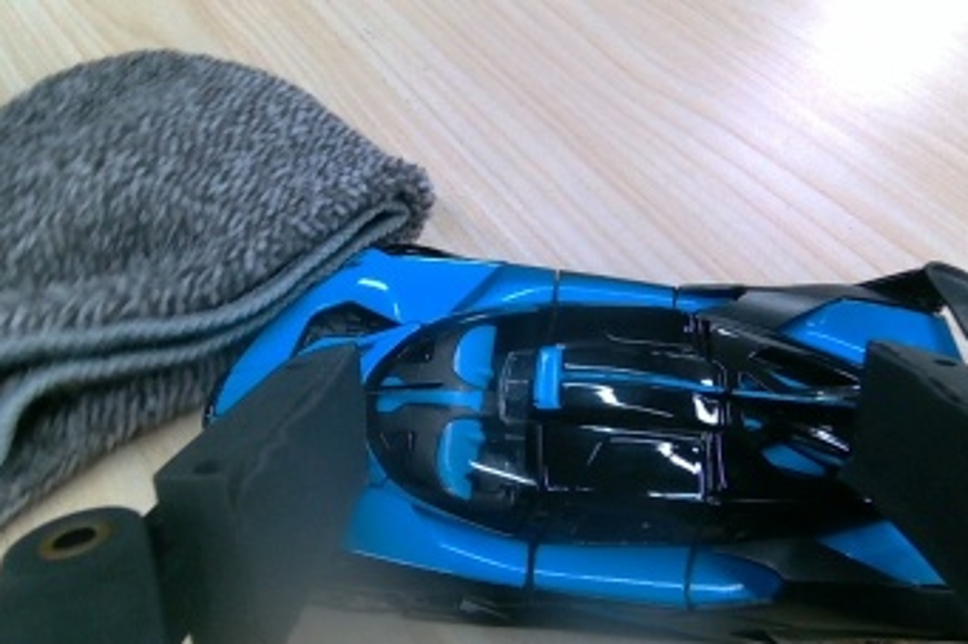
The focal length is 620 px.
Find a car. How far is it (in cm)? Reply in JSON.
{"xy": [608, 418], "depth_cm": 9.8}
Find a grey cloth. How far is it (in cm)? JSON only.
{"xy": [171, 191], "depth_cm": 12.3}
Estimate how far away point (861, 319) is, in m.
0.116
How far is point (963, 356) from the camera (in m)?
0.114
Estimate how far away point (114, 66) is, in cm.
14.5
